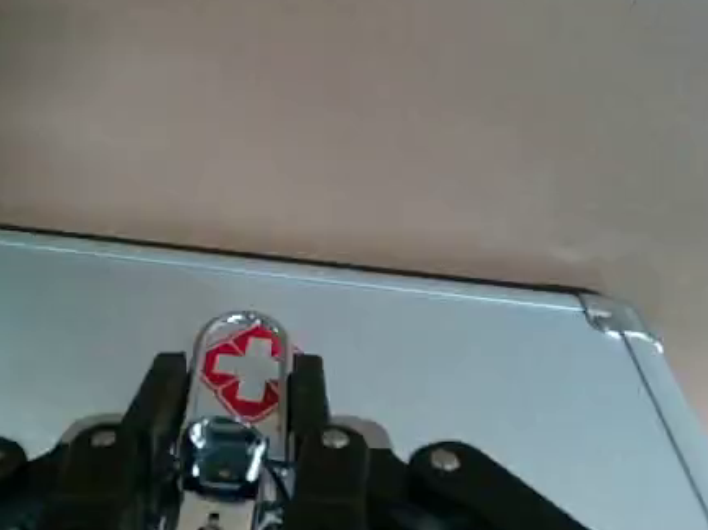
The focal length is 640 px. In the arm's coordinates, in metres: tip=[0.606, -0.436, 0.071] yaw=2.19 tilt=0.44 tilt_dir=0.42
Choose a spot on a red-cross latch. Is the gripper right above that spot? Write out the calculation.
Red-cross latch: pixel (242, 370)
Going straight down, the gripper lands at: (240, 388)
Offset right in the image: about -0.001 m
Offset up in the image: about -0.003 m
Image right, in the arm's axes = (cos(yaw), sin(yaw)) = (cos(2.19), sin(2.19)) = (-0.580, 0.814)
Image up, in the arm's axes = (-sin(yaw), cos(yaw)) = (-0.814, -0.580)
Move = offset right * image right + offset up * image up = -0.001 * (-0.580, 0.814) + (-0.003) * (-0.814, -0.580) = (0.003, 0.001) m
Target = tip + move = (0.606, -0.436) + (0.003, 0.001) = (0.609, -0.435) m
Distance to move = sqrt(0.003^2 + 0.001^2) = 0.003 m
Lined up (within 0.02 m)? 0.003 < 0.02, so yes
